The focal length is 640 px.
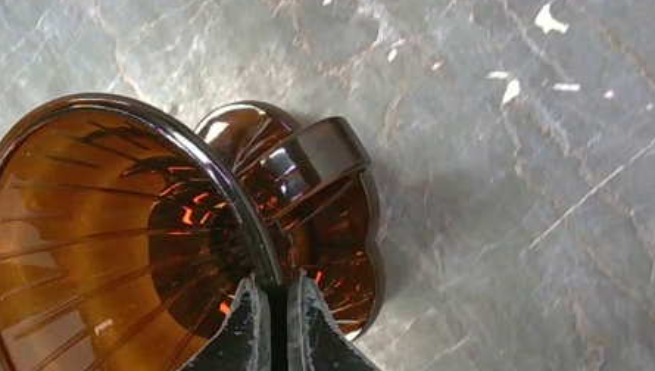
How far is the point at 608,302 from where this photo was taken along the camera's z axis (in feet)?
0.706

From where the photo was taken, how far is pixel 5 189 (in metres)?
0.171

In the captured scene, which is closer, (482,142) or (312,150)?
(312,150)

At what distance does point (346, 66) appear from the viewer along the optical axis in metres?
0.233

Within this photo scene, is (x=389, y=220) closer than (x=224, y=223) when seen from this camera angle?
No

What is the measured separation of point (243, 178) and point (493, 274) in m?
0.115

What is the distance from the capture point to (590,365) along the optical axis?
0.217m

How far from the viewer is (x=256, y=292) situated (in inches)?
5.14

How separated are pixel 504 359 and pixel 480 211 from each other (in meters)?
0.053

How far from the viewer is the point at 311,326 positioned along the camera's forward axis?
10.9 centimetres

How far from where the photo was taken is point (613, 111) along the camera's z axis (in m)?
0.213

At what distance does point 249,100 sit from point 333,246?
7.2 centimetres

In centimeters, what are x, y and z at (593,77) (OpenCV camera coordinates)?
(8.6, -3.5, 21.4)

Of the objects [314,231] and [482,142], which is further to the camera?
[482,142]

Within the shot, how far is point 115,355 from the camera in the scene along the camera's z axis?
7.42 inches

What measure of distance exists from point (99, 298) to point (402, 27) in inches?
5.39

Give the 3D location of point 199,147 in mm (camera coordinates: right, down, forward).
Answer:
(-28, -8, 139)
